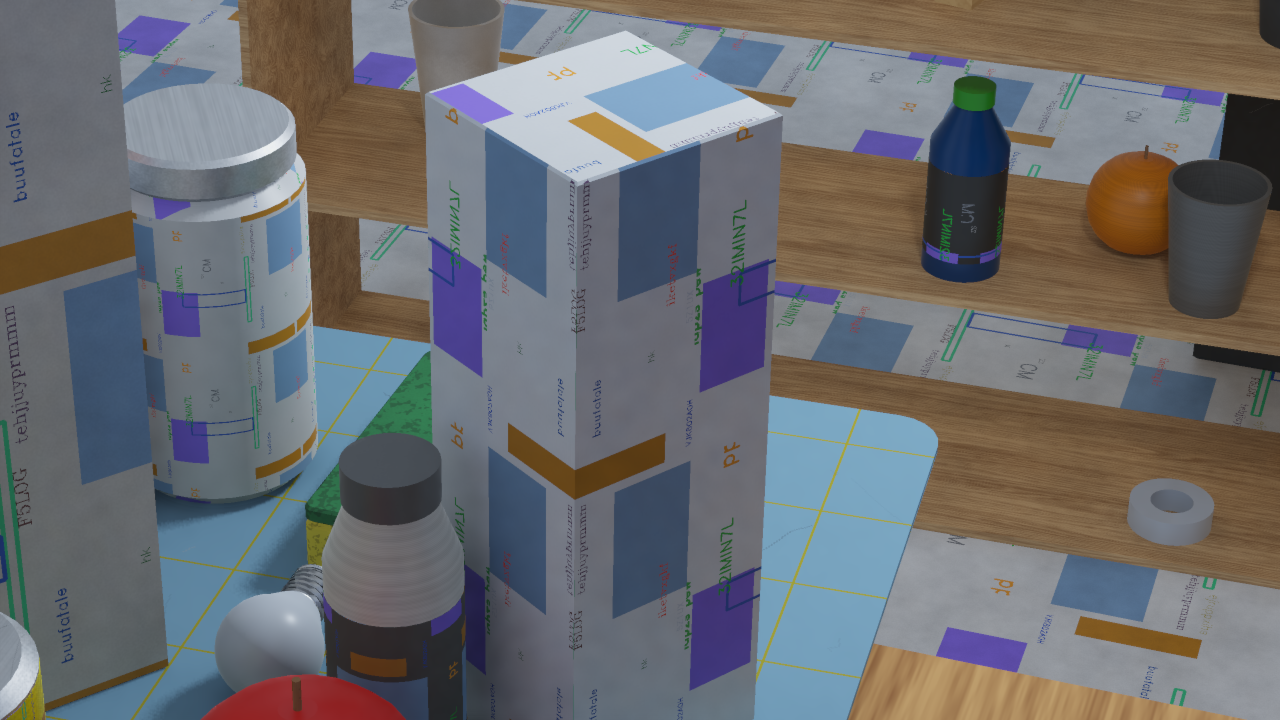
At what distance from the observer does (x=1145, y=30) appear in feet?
6.576

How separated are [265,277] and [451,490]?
0.140 meters

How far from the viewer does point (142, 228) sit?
3.184 feet

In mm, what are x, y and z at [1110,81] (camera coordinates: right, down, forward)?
(464, -275, 2860)

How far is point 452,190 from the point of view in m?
0.830

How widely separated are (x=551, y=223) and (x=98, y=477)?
190 mm

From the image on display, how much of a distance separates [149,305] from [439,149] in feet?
0.642

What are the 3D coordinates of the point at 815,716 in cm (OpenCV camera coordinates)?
(5.6, 11.4, 92.9)

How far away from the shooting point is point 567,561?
0.843 meters

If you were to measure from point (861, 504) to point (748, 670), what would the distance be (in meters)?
0.138

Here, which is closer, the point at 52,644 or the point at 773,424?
the point at 52,644

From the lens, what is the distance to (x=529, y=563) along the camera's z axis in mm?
861

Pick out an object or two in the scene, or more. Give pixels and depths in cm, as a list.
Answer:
- jar [222,290]: 97.9 cm
- bottle [396,580]: 84.9 cm

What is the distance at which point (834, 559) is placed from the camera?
3.300 ft

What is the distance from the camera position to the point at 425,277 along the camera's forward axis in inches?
98.14

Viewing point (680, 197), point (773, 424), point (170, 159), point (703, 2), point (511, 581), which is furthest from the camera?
point (703, 2)

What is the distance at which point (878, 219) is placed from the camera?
7.121ft

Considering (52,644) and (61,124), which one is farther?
(52,644)
